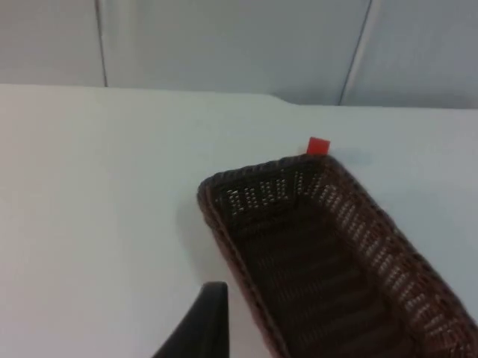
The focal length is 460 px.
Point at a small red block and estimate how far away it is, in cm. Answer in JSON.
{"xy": [319, 145], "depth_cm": 64.8}
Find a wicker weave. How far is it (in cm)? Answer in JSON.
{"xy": [336, 285], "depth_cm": 51.0}
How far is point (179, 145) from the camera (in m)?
0.659
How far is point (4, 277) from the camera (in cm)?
47.7
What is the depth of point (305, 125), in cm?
72.9
